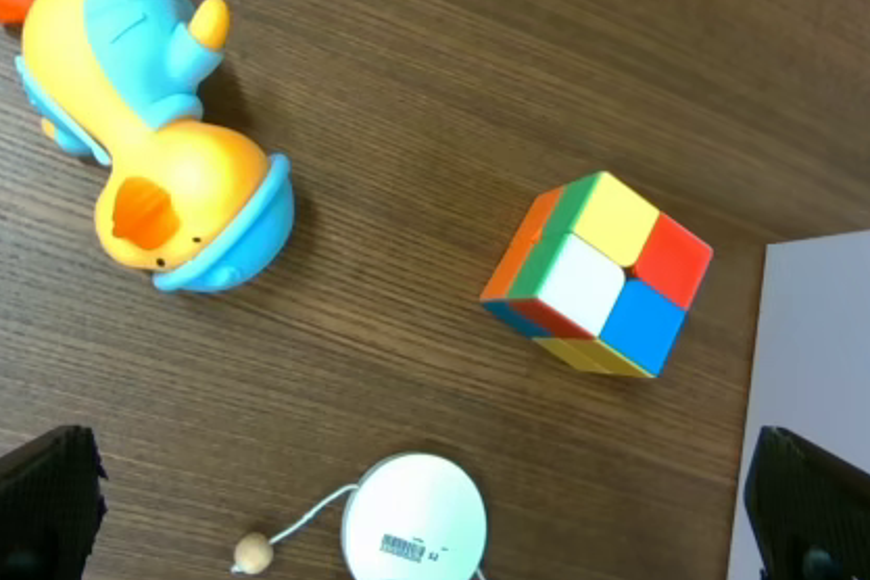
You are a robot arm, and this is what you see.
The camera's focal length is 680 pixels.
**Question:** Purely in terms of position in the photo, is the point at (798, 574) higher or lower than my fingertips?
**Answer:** lower

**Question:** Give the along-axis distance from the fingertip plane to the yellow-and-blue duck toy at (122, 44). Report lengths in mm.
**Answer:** 117 mm

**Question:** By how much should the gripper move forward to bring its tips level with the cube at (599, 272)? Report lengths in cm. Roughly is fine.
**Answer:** 12 cm

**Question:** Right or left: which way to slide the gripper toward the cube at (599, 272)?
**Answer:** right

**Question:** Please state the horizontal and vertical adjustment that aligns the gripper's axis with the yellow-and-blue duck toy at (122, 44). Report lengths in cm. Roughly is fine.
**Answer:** 8 cm left, 3 cm up

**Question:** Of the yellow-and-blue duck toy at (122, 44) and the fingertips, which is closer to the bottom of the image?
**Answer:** the fingertips

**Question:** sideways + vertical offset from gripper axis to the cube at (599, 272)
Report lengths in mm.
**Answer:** 55 mm right, 38 mm down

